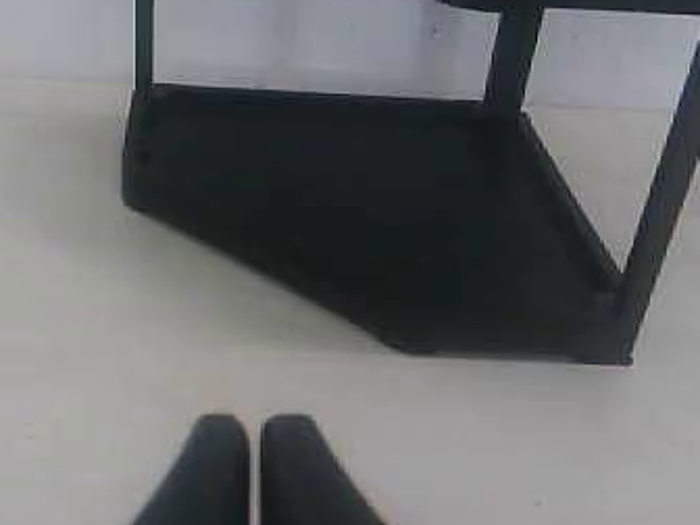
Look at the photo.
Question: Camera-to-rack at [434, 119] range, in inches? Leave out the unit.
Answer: 25.6

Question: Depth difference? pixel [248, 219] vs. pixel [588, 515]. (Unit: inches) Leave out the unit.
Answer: 5.3

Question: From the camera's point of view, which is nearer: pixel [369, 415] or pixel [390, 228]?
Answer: pixel [369, 415]

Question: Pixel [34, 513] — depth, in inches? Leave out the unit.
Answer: 14.0

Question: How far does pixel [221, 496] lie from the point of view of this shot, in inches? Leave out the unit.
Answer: 3.6

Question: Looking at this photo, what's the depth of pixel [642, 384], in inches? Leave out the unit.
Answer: 18.0

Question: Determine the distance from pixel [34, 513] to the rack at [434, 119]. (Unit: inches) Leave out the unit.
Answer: 15.0

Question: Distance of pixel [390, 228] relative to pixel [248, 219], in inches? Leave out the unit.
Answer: 2.9

